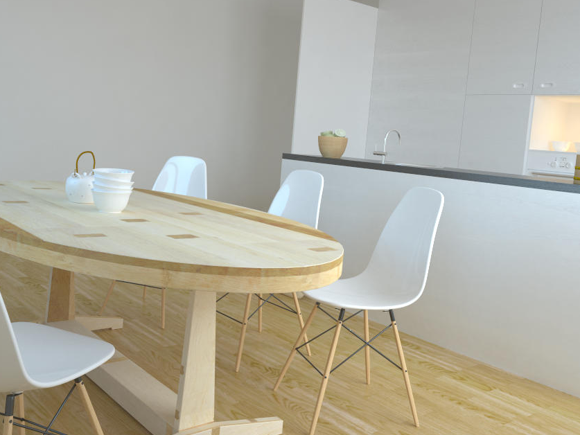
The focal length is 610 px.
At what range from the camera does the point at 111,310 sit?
3506mm

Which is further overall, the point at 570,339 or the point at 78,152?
the point at 78,152

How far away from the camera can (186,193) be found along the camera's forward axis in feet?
12.0

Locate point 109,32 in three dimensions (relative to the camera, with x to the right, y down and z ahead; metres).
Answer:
(-1.69, -1.74, 5.67)

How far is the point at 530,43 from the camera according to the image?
15.8ft

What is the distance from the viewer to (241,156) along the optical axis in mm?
6859

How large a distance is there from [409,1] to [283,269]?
481 centimetres

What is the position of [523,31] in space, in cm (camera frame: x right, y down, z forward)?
(185, -148, 485)

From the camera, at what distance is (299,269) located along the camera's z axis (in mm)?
1592

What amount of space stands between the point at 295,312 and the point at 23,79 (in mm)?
3631

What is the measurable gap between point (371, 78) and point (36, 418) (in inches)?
186

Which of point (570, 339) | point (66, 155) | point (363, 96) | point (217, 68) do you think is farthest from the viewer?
point (217, 68)

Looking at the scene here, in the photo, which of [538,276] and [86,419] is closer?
[86,419]

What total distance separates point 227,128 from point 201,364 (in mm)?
4917

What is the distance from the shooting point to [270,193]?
721 cm

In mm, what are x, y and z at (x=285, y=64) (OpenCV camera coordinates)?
(-57, -1774, 7057)

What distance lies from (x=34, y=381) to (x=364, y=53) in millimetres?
5205

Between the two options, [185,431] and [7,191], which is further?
[7,191]

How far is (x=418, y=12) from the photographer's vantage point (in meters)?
5.62

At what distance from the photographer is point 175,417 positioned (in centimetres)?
200

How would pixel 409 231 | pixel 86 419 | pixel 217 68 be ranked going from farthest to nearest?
1. pixel 217 68
2. pixel 409 231
3. pixel 86 419

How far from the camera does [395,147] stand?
231 inches

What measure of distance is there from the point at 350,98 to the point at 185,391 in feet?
14.4
